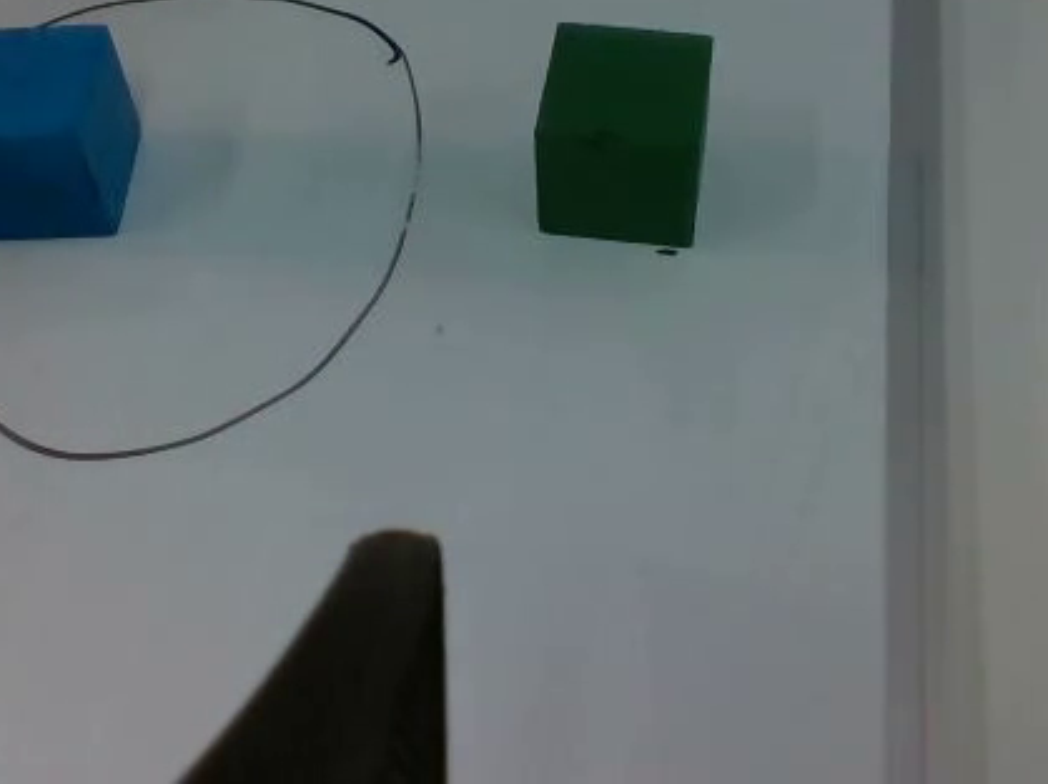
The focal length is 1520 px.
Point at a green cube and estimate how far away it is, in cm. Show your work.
Location: (625, 131)
Edges: (608, 238), (632, 29)
Apparent size = sqrt((632 - 608)**2 + (238 - 29)**2) = 210 px
Actual size ~ 6.6 cm
Distance = focal length * actual size / apparent size = 1520 * 6.6 / 210 = 47.8 cm
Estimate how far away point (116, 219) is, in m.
0.507
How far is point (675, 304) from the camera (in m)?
0.471
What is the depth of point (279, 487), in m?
0.437
